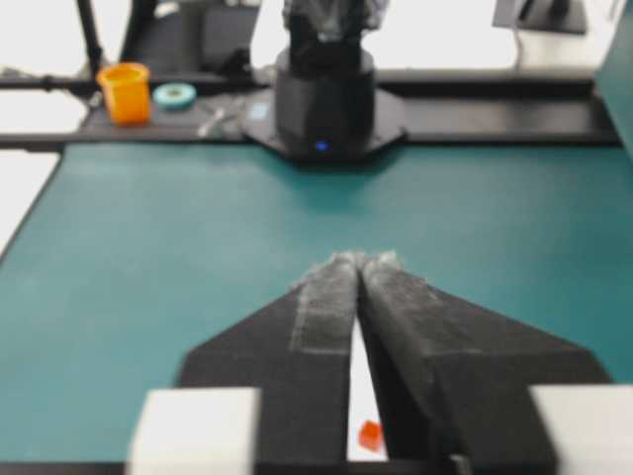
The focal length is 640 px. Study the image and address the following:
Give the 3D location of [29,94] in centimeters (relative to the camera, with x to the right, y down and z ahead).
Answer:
(-40.5, -21.8, 91.8)

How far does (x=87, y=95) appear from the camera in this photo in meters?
0.92

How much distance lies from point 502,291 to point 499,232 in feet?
0.31

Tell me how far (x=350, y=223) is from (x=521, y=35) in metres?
0.64

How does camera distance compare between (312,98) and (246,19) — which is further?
(246,19)

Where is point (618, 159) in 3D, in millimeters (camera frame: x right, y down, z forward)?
(380, -108, 797)

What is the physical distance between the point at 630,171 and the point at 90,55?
0.74 metres

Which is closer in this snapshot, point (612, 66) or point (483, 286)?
point (483, 286)

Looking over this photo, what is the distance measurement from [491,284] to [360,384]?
0.627 feet

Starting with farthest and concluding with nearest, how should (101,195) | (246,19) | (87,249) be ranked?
(246,19), (101,195), (87,249)

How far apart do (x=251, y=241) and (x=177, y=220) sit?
0.287ft

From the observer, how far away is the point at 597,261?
63.5 cm

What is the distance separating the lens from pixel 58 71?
98.4 centimetres

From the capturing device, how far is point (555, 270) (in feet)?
2.05

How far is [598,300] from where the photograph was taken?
0.59 metres

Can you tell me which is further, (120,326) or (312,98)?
(312,98)

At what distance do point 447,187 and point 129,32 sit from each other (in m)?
1.08

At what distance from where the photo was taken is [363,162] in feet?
2.54

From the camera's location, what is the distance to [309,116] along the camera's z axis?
74.7cm

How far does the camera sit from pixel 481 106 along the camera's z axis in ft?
2.91

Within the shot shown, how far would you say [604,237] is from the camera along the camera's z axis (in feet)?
2.19

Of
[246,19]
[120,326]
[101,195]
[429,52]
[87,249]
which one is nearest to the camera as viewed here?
[120,326]

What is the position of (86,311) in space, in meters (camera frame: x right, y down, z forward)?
(-0.197, 0.056, 0.560)
